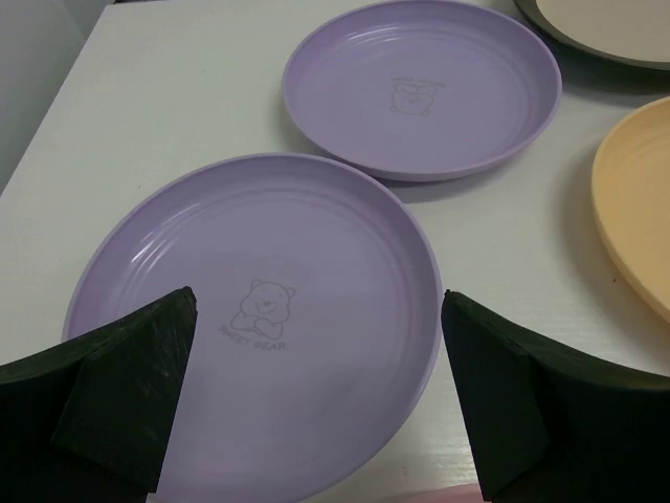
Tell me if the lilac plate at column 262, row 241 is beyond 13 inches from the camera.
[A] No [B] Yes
A

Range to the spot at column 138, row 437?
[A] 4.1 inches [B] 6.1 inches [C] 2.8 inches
A

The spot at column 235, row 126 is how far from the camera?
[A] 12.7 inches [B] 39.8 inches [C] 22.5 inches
A

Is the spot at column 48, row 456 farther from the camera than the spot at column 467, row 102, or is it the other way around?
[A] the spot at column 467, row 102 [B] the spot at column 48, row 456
A

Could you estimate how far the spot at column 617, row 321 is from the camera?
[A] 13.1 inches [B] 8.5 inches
B

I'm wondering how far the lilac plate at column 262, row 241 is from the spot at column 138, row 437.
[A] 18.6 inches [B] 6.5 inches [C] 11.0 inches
B

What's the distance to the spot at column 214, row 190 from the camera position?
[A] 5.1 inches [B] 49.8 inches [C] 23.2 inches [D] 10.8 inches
D

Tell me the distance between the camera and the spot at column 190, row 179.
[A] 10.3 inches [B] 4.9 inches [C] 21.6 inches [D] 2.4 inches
A

